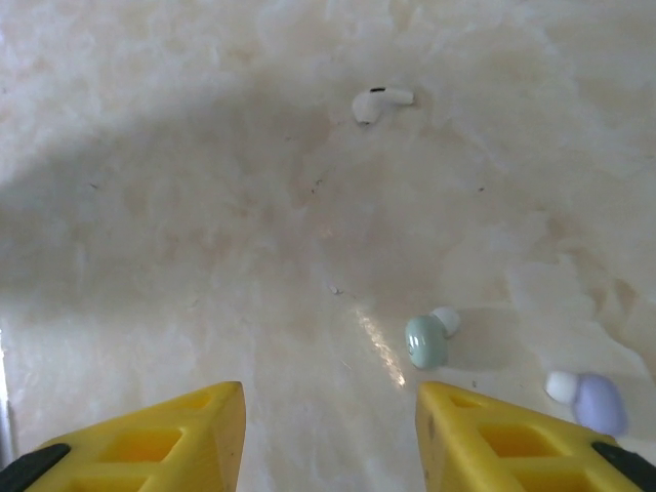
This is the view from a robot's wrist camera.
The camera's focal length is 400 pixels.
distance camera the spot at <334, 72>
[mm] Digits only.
232

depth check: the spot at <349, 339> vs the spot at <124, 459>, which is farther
spot at <349, 339>

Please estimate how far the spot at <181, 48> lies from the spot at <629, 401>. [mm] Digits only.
307

